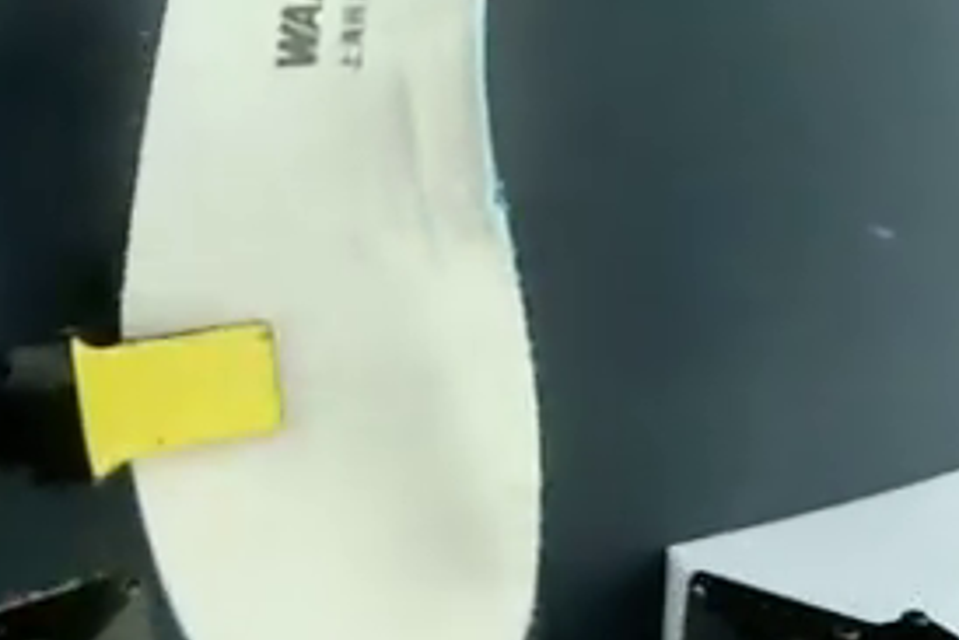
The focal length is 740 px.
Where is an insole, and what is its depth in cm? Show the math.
Location: (341, 278)
Opposite edges: (124, 282), (514, 246)
Size in the image = √((514 − 124)² + (282 − 246)²) = 392 px
True size ≈ 7.9 cm
Distance from the camera = focal length × true size / size in the image = 740 × 7.9 / 392 = 14.9 cm
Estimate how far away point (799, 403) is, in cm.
37.0
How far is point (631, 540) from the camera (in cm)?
38.5
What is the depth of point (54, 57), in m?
0.31
